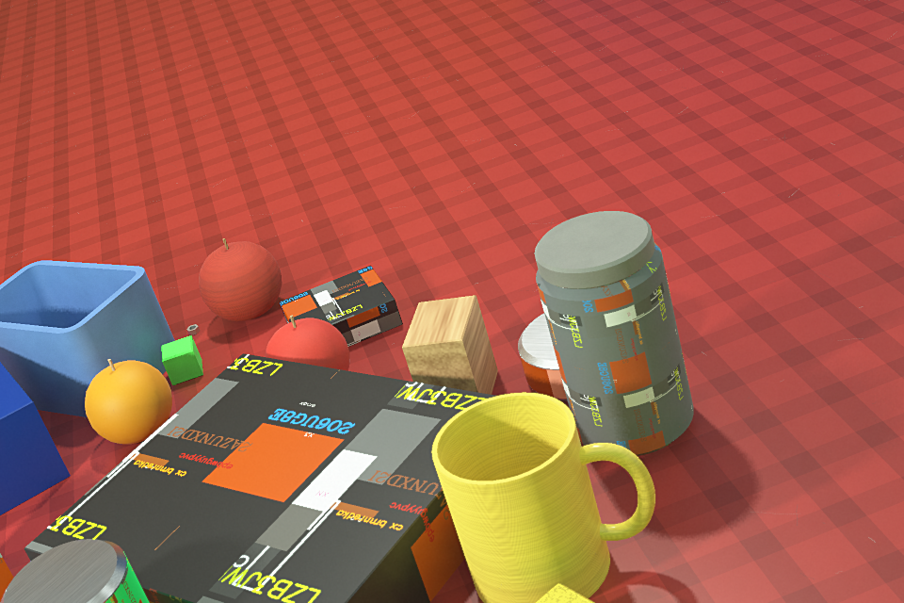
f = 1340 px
How far would I have to move to get from the block at [450, 346] to the mug at [534, 507] in a straight line (cm)? No need to be exact. Digits only.
22
How far is the mug at [534, 507] from me, looking through this camera (cm)? No need to be exact. Digits only.
74
What's the camera depth reading for the block at [450, 346] (cm)? No need to be exact. Digits only.
94
The box at [348, 305] and the surface at [447, 167]: which one is nearer to the camera?
box at [348, 305]
